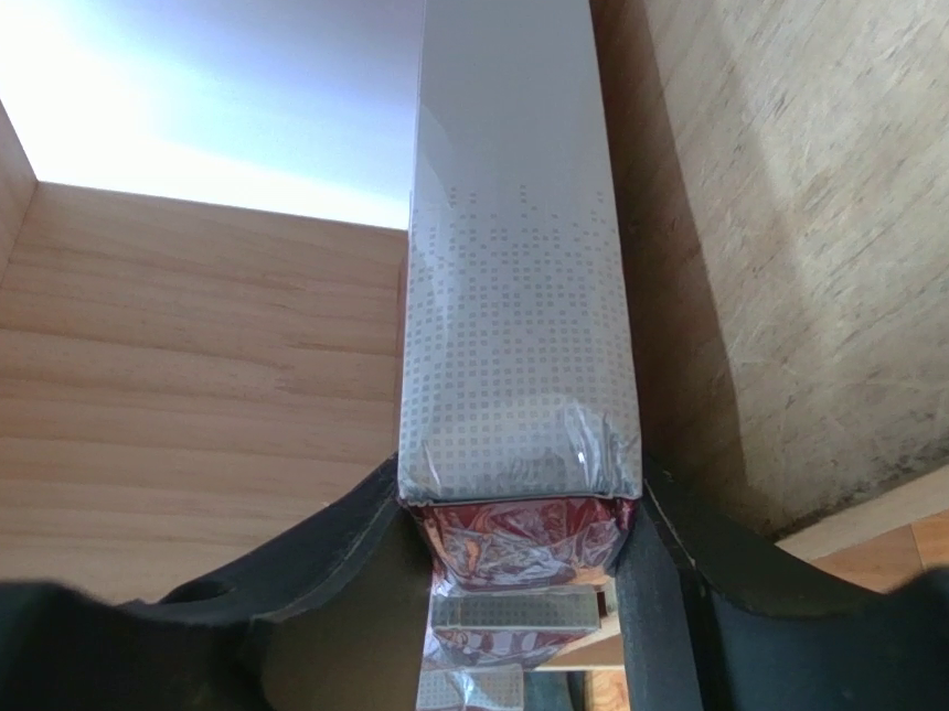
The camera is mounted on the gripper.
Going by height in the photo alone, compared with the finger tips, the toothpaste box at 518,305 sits higher.
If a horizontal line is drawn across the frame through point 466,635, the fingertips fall above it.
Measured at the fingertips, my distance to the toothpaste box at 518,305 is 3.8cm.
